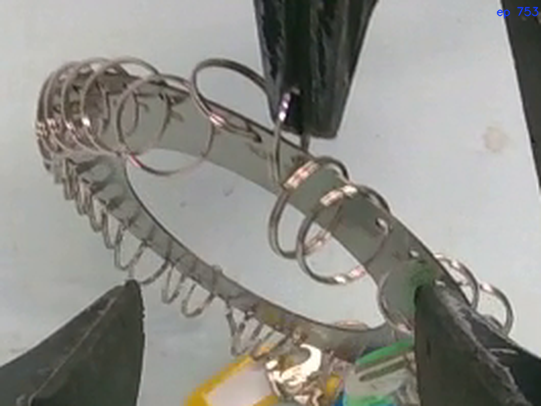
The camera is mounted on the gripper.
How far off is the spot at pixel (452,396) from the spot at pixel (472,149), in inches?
Just about 9.9 inches.
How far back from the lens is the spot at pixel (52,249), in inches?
About 13.5 inches.
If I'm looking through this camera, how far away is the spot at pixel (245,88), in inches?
It's about 14.7 inches away.
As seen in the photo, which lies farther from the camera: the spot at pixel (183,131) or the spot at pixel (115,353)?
the spot at pixel (183,131)
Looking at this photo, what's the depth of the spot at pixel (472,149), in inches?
Approximately 14.0 inches.
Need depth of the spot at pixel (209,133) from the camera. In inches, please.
About 7.1 inches.
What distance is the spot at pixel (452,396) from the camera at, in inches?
Somewhere near 4.6 inches.
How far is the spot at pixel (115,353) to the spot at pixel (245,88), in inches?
Around 10.3 inches.
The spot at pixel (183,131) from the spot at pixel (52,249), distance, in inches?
Somewhere around 7.0 inches.
